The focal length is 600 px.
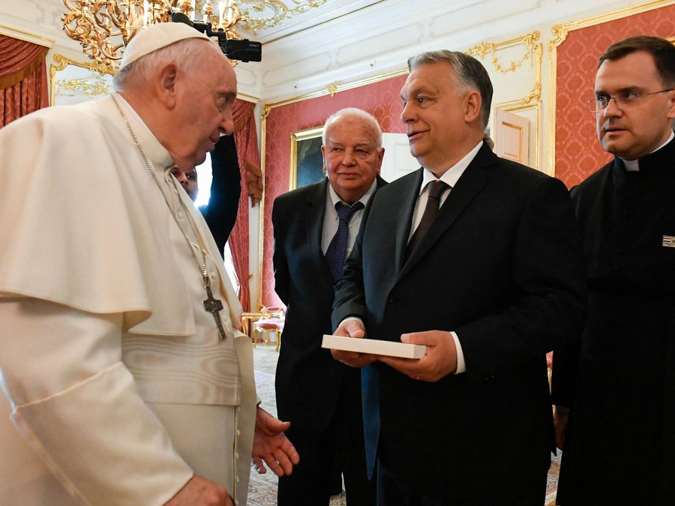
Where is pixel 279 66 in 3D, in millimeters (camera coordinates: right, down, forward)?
(-991, -3199, 10371)

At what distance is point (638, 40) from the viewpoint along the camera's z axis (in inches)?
67.3

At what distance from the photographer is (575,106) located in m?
6.64

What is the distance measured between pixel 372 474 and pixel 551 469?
2876 mm

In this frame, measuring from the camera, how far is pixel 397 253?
1641 millimetres

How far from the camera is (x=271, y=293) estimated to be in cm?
1049

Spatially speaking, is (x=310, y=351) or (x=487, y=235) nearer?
(x=487, y=235)

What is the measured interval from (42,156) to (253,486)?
311cm

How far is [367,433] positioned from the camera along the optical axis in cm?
168

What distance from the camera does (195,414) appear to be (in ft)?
3.90

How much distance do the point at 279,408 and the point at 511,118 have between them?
5460 mm

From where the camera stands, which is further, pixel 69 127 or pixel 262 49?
pixel 262 49

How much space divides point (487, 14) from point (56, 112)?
7183 millimetres

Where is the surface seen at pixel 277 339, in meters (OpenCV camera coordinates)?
(-0.98, 1.41, 9.92)

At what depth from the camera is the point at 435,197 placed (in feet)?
5.43

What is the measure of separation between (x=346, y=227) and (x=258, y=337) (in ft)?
27.4

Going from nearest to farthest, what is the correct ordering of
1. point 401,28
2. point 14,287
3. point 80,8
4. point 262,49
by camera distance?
point 14,287 < point 80,8 < point 401,28 < point 262,49

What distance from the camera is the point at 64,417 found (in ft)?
3.06

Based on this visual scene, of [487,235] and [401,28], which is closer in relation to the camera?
[487,235]

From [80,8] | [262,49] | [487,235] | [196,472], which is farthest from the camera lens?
[262,49]

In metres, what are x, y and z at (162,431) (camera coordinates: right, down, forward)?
(-0.29, 0.30, 1.02)

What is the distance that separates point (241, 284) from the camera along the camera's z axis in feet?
34.3

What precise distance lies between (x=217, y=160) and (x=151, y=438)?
1.47m
